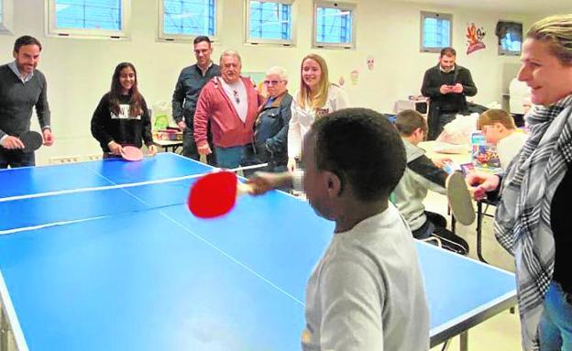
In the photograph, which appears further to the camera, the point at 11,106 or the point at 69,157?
the point at 69,157

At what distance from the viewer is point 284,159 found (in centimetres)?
398

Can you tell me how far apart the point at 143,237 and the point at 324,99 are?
5.98ft

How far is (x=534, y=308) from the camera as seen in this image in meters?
1.35

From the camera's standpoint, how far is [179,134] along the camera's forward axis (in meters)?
5.66

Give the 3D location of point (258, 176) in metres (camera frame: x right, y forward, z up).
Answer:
(-0.06, 1.08, 0.00)

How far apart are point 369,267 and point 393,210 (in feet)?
0.50

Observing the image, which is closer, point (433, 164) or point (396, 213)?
point (396, 213)

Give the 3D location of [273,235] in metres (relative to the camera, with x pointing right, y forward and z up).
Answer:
(-0.05, 2.21, -0.25)

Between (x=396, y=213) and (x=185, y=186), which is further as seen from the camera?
(x=185, y=186)

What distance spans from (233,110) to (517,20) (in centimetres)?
878

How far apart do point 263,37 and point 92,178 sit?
13.5ft

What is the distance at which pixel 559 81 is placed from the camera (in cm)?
130

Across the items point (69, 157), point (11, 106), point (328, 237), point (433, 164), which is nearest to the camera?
point (328, 237)

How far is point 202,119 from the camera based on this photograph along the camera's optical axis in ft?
13.9

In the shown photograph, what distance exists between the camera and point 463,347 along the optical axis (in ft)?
6.06

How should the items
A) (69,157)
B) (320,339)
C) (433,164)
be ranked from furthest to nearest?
(69,157)
(433,164)
(320,339)

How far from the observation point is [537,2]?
355 inches

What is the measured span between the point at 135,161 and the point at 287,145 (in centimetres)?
111

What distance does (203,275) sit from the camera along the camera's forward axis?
1.76m

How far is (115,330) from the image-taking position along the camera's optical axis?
1386 mm

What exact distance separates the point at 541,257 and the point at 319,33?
658 centimetres

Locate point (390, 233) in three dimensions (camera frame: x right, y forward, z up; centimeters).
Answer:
(17, 88, -10)
